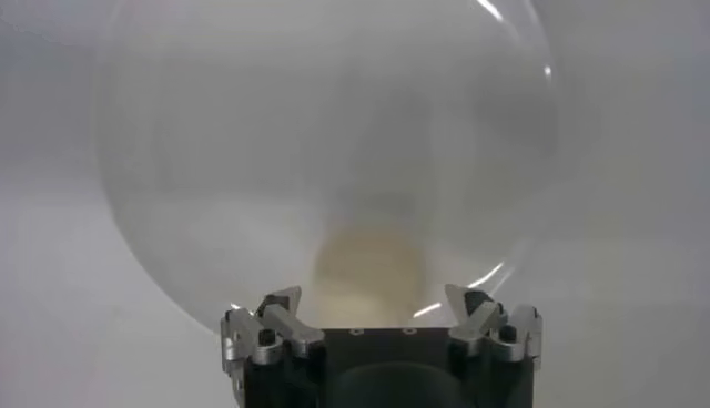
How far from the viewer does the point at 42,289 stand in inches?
10.15

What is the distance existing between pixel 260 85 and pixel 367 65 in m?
0.076

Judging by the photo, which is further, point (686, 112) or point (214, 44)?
point (686, 112)

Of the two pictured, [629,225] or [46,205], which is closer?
[46,205]

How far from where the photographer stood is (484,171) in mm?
270

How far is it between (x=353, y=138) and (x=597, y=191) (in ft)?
0.657

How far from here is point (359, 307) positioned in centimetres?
27.8

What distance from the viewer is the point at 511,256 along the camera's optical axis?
279 millimetres

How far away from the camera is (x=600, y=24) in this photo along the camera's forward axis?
0.272 m

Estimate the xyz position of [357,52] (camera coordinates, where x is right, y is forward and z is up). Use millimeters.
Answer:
(0, 253, 110)

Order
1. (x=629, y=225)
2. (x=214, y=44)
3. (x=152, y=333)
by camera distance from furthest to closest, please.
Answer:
(x=629, y=225), (x=152, y=333), (x=214, y=44)

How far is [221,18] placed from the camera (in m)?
0.238

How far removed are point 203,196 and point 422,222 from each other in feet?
0.520

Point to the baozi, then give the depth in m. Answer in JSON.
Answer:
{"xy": [369, 263], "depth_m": 0.275}

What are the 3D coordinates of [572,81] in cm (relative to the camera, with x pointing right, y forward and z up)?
(16.3, 27.5, 9.8)

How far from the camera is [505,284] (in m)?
0.287

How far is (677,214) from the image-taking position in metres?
0.301

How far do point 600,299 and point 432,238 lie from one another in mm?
162
